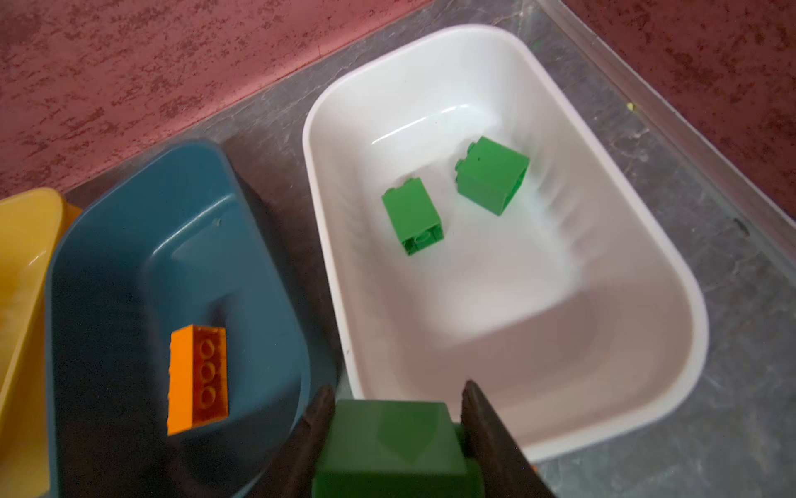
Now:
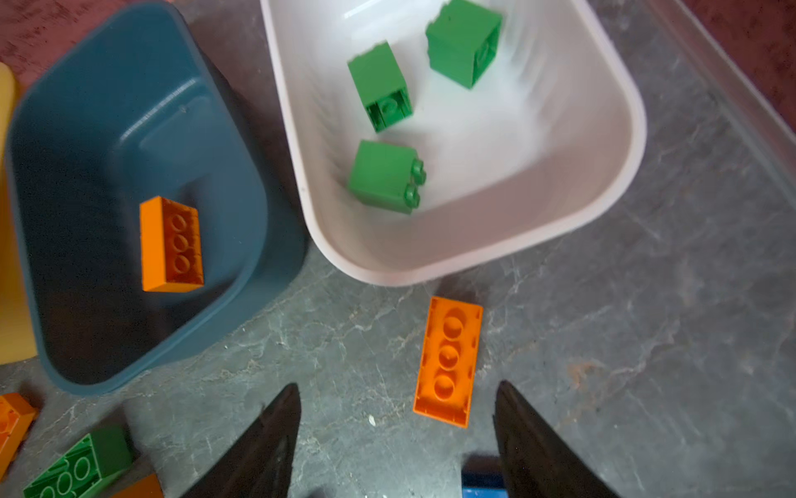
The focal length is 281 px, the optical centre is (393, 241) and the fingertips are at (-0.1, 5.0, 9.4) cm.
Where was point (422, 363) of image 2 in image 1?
out of view
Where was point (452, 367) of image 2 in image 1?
out of view
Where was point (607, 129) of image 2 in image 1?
[658, 292]
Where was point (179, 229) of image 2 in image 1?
[208, 355]
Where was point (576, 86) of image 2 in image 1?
[615, 239]
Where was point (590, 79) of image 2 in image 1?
[633, 241]
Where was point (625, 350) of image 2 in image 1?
out of view
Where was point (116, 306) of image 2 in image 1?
[136, 446]
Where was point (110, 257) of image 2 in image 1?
[133, 382]
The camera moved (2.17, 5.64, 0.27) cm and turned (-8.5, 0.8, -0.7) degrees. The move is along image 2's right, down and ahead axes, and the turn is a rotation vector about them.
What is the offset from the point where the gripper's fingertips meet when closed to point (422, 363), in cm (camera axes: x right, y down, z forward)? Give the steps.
In image 1: out of view, so can't triangulate
Depth by eye ≈ 17.0 cm
Right of the camera ≈ 1.8 cm
Down from the camera ≈ 6.9 cm
From the fingertips = (right, down, depth) − fingertips = (1.8, 6.9, 17.0) − (-0.1, 5.0, 9.4) = (1.9, 1.9, 7.6) cm
Would closing now pinch that exact spot? no
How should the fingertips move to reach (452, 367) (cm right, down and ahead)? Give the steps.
In image 1: out of view, so can't triangulate
Depth by eye ≈ 16.7 cm
Right of the camera ≈ 3.5 cm
Down from the camera ≈ 7.0 cm
From the fingertips = (right, down, depth) − fingertips = (3.5, 7.0, 16.7) − (-0.1, 5.0, 9.4) = (3.6, 2.0, 7.3) cm
Would closing now pinch that exact spot? no
